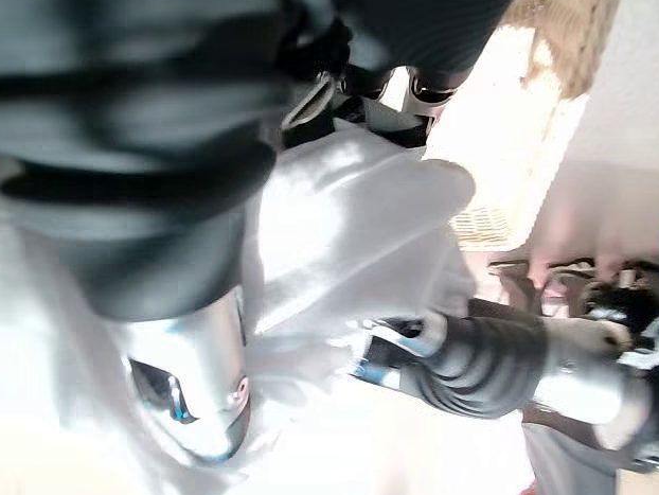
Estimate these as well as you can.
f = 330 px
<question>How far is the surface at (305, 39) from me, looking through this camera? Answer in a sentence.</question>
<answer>I'd say 3.1 in.</answer>
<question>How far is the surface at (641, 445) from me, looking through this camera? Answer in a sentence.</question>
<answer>I'd say 7.5 in.</answer>
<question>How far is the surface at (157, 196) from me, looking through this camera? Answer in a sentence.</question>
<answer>I'd say 2.4 in.</answer>
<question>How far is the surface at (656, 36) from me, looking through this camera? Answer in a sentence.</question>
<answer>I'd say 14.8 in.</answer>
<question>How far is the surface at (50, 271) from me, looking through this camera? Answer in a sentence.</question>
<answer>I'd say 3.8 in.</answer>
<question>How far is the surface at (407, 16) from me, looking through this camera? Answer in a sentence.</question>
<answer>I'd say 3.4 in.</answer>
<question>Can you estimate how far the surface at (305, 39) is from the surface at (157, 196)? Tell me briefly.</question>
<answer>Roughly 1.9 in in a straight line.</answer>
